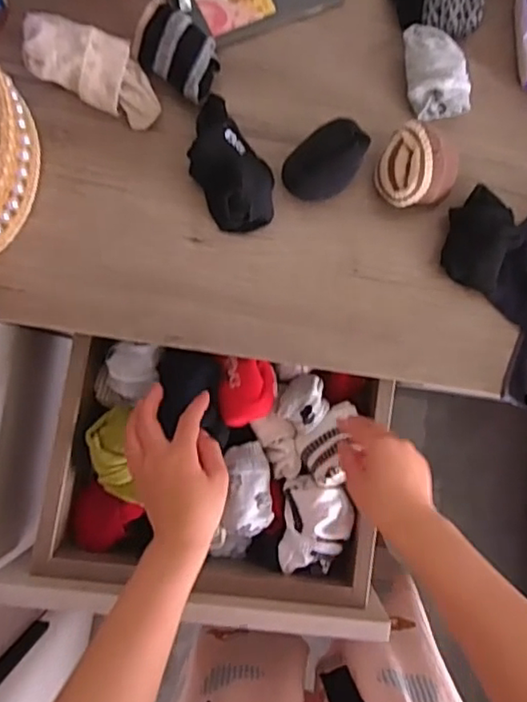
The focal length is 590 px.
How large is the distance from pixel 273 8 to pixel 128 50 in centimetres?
14.6

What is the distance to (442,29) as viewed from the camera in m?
0.540

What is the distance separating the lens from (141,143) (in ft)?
1.845

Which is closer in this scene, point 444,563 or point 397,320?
point 444,563

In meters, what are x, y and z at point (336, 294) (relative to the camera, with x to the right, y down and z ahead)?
(0.073, -0.056, 0.560)

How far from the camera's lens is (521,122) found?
571mm

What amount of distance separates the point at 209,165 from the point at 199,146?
19mm

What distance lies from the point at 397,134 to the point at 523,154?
0.151 metres

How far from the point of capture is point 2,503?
2.128 ft

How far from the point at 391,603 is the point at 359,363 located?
0.375m

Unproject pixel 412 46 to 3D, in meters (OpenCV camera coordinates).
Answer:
(0.142, -0.288, 0.530)

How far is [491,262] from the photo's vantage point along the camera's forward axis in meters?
0.529

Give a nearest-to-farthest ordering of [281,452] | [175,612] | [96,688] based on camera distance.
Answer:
[96,688] < [175,612] < [281,452]

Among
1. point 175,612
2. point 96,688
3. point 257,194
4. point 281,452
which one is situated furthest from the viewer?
point 281,452

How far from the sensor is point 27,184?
0.539m

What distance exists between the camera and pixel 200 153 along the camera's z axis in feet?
1.771

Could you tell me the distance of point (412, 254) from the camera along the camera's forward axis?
0.561 meters

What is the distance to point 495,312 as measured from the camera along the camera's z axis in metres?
0.552

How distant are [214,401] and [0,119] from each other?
30.3cm

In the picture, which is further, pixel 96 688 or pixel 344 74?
pixel 344 74

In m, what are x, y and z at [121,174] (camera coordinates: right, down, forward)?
(-0.128, -0.167, 0.565)

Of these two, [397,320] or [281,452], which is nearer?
[397,320]

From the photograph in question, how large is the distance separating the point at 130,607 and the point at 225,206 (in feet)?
1.100
